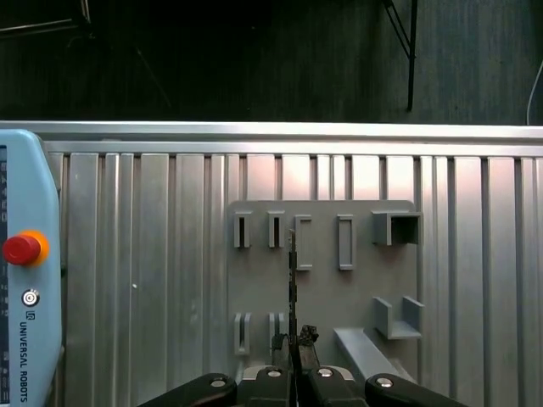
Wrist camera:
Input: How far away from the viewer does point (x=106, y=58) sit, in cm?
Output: 123.4 centimetres
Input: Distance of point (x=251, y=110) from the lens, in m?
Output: 1.222 metres
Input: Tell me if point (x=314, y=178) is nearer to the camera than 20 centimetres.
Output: no
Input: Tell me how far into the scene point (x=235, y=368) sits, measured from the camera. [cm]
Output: 36.2 centimetres
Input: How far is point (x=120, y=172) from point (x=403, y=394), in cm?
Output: 35.9 centimetres
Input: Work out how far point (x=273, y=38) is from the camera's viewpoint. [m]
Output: 1.242 metres
